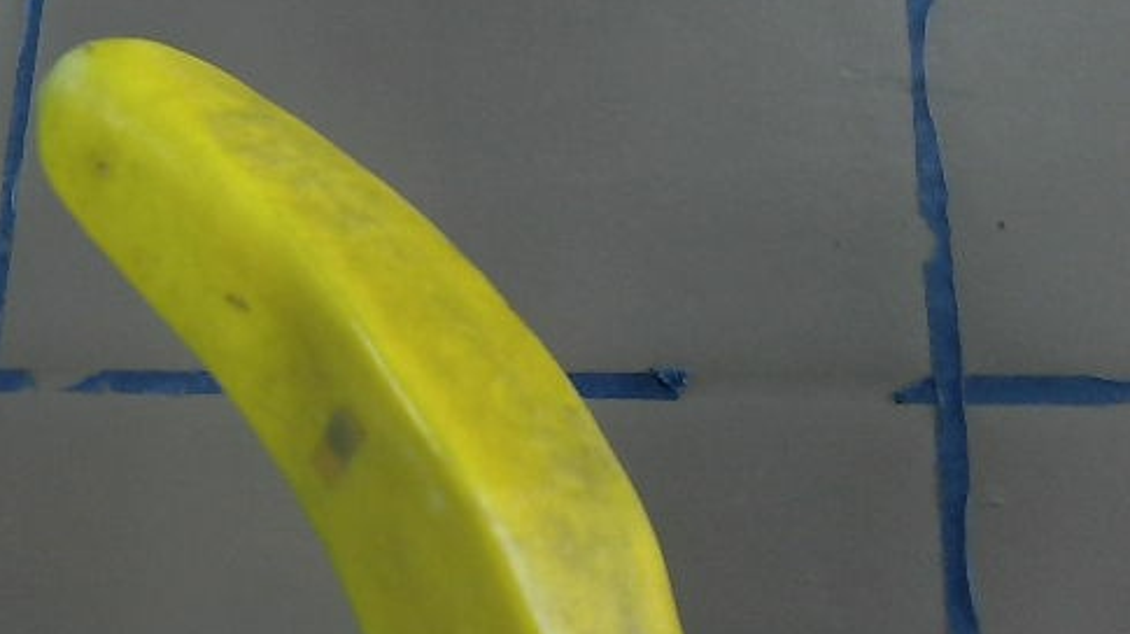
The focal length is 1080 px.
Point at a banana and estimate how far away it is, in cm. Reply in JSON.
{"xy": [474, 506], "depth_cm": 11.6}
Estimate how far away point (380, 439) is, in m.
0.122
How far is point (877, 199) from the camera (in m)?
0.391
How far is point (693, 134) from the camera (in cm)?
41.7
